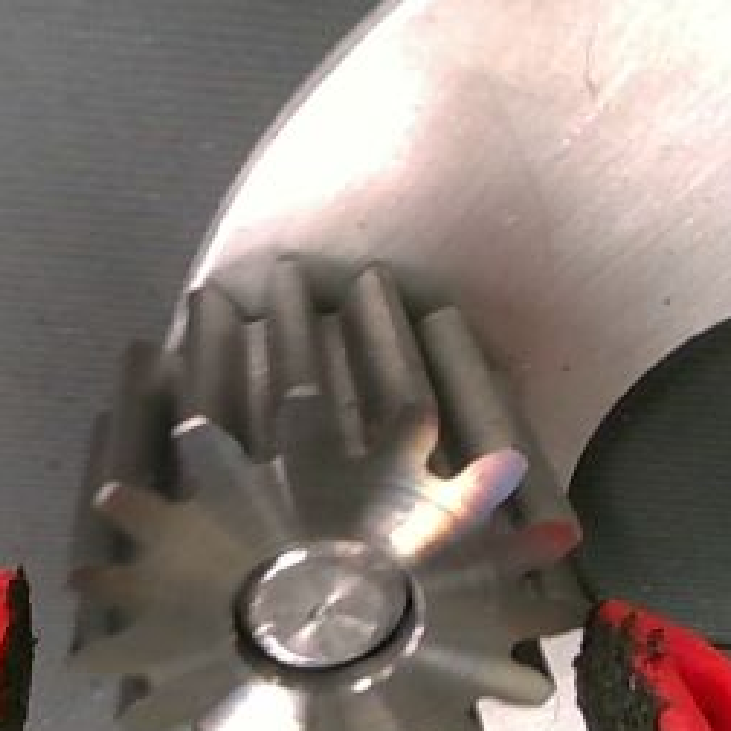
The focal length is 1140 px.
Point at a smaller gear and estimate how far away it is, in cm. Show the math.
Position in the image: (323, 523)
Edges: (85, 499), (573, 571)
Span in the image = √((573 − 85)² + (571 − 499)²) = 493 px
Actual span ≈ 4.1 cm
Depth = focal length × actual span ÷ span in the image = 1140 × 4.1 ÷ 493 = 9.5 cm
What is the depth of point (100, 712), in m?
0.141
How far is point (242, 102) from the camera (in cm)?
10.4
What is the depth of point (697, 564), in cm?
12.8
